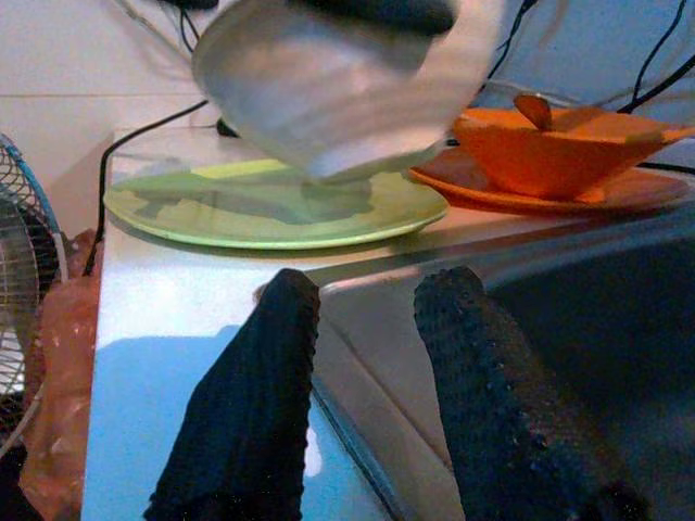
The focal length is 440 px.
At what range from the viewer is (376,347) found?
0.166 metres

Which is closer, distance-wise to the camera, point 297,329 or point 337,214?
point 297,329

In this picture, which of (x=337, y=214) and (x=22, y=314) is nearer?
(x=337, y=214)

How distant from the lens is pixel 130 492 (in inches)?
4.43

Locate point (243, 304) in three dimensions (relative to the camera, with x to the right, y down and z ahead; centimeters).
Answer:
(-4.6, 2.3, 19.8)

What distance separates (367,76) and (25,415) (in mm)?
477

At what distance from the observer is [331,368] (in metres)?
0.154

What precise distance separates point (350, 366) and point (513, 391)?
0.323ft

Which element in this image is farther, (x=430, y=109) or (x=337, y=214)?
(x=337, y=214)

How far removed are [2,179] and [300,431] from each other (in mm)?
514

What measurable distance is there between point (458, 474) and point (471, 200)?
293mm

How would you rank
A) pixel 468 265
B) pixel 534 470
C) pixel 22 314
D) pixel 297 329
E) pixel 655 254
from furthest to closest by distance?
1. pixel 22 314
2. pixel 655 254
3. pixel 468 265
4. pixel 297 329
5. pixel 534 470

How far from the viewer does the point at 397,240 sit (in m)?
0.265

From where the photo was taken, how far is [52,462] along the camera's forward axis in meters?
0.448

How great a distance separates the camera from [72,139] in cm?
68.3

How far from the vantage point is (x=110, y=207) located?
279 mm

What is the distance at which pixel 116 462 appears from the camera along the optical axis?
120 millimetres

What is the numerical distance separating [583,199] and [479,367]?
324mm

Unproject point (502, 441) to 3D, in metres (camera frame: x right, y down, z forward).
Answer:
(0.022, 0.026, 0.061)

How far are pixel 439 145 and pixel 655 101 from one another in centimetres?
36.0

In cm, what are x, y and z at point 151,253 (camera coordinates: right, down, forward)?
(-11.1, 0.0, 25.0)

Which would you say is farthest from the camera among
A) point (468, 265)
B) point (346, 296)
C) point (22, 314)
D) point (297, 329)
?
point (22, 314)

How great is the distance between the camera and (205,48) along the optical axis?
0.184m
